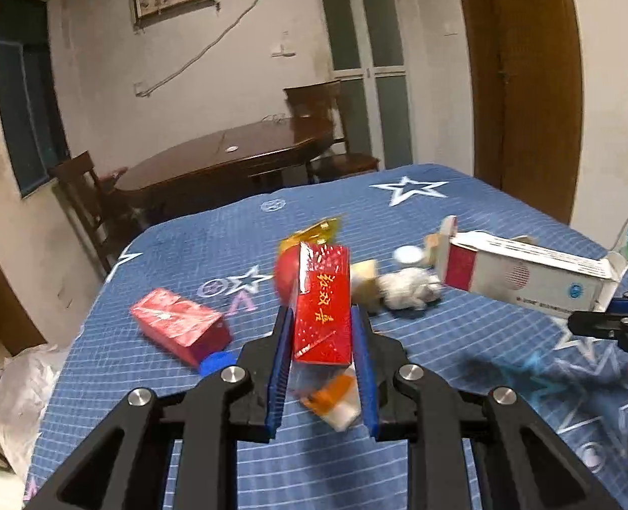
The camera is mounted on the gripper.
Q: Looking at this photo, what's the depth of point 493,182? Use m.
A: Depth: 1.974 m.
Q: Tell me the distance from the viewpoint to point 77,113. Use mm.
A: Point 77,113 sits about 1533 mm away.
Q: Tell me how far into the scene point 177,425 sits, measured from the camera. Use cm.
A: Approximately 6.5 cm.
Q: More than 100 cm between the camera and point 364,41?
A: Yes.
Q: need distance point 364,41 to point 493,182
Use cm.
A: 144.0 cm or so.
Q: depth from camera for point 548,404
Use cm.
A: It's roughly 16.7 cm from the lens.
